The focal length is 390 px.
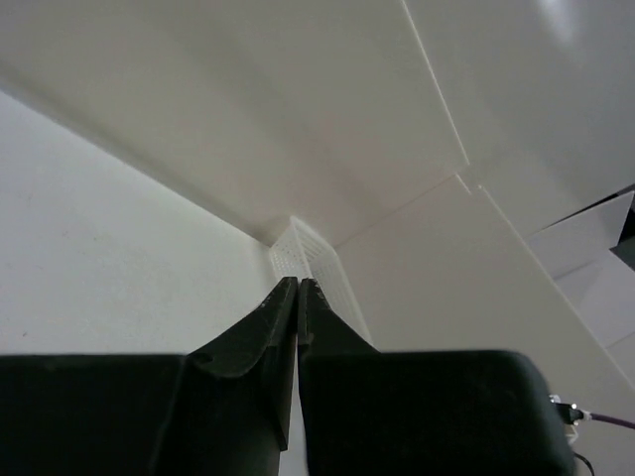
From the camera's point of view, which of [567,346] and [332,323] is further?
[567,346]

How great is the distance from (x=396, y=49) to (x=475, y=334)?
624 mm

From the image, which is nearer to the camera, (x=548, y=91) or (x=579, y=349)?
(x=579, y=349)

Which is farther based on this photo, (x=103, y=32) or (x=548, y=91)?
(x=548, y=91)

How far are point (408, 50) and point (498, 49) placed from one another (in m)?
0.20

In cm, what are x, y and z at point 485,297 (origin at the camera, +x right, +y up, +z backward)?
(40.5, -12.6, -88.9)

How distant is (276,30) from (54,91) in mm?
353

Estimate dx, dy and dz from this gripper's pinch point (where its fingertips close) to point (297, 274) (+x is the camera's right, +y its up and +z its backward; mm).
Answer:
(-26, -55, -755)

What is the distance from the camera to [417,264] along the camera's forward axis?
3.303ft

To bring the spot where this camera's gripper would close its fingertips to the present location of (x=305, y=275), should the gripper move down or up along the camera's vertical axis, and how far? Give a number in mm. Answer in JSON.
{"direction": "down", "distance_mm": 56}

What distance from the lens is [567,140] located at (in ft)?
3.38

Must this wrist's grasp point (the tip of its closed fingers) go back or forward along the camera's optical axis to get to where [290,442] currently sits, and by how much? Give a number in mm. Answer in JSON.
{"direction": "back", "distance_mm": 84}

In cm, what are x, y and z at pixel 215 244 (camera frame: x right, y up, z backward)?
(-19.5, -0.2, -80.0)

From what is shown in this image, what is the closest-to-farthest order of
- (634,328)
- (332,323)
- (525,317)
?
(332,323) → (525,317) → (634,328)

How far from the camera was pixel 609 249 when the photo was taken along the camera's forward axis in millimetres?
1763

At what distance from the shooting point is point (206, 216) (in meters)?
0.82

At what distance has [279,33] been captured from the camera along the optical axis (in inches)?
23.89

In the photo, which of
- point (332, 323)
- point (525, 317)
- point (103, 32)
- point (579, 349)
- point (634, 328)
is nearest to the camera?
point (332, 323)

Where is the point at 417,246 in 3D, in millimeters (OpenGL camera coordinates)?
(283, -8, -1024)

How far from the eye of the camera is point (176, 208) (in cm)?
74.3

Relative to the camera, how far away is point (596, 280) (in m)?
1.77

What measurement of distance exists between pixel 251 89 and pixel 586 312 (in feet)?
6.01

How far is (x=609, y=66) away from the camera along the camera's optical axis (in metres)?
0.86

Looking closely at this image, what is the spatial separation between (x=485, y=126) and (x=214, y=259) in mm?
693

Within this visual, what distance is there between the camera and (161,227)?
67.3 centimetres

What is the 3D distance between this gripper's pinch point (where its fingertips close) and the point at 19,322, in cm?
38.7

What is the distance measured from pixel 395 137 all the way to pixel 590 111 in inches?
21.05
